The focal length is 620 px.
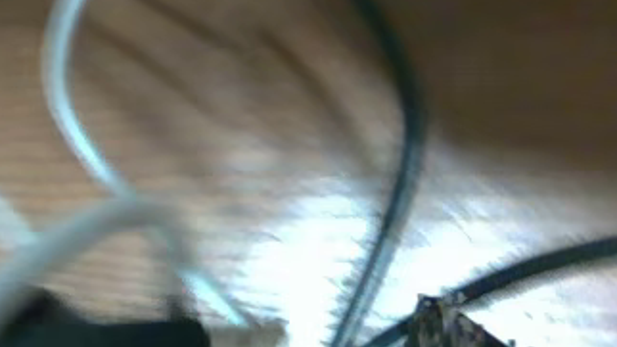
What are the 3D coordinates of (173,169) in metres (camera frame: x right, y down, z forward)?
(-0.033, -0.001, 0.149)

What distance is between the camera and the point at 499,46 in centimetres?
12.5

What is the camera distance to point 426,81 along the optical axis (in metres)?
0.13

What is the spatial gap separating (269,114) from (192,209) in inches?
1.21

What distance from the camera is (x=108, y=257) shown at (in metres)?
0.16

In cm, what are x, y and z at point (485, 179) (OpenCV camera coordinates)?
(3.4, 0.1, 13.1)

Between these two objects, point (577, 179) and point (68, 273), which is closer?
point (577, 179)

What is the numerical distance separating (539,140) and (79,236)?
111 mm

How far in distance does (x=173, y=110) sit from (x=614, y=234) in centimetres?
9.3

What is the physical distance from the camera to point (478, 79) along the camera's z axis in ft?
0.42

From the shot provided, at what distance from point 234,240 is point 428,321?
0.149 ft

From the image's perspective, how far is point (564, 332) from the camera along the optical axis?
0.13 metres

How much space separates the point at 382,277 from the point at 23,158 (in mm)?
98

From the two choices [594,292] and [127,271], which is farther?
[127,271]

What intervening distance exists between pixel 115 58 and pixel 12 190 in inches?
2.01

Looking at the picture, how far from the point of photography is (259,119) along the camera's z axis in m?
0.14

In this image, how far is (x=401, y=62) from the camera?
13.0 cm

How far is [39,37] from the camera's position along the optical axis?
0.15 metres

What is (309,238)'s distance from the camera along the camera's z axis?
0.14 metres

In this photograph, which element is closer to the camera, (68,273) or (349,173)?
(349,173)

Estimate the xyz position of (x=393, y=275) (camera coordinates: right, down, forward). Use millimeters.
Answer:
(17, 22, 140)
